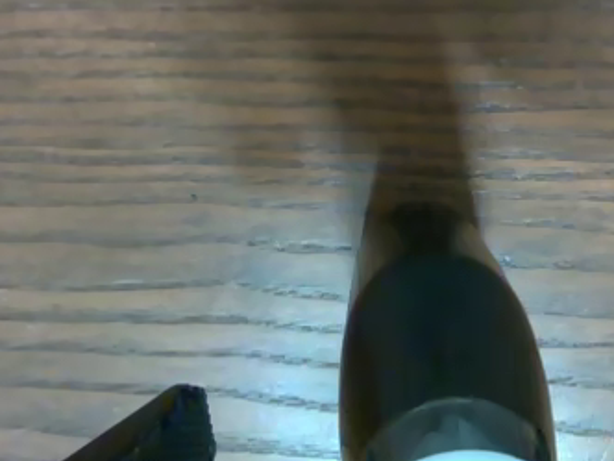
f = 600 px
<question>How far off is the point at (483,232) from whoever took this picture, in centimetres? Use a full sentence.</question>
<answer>Relative to the camera, the point at (483,232) sits at a depth of 15.6 centimetres.</answer>
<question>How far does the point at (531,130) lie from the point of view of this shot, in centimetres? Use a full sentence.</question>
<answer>The camera sees the point at (531,130) at a depth of 14.8 centimetres.</answer>
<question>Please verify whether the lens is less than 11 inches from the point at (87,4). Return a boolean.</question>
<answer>true</answer>
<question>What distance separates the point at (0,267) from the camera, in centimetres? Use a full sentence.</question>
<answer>The estimated depth of the point at (0,267) from the camera is 17.6 centimetres.</answer>
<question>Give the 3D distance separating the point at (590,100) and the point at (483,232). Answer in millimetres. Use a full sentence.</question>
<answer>As the crow flies, the point at (590,100) to the point at (483,232) is 44 millimetres.</answer>
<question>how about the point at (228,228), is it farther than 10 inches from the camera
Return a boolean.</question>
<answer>false</answer>
